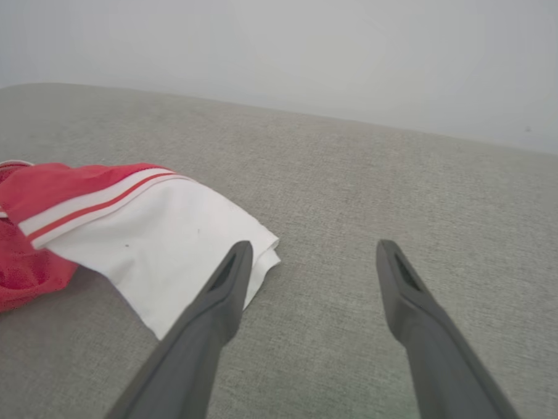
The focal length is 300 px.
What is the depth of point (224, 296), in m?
0.08
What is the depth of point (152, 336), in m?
0.17
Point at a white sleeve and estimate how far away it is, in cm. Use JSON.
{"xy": [156, 245], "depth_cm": 19.0}
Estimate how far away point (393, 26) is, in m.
0.44
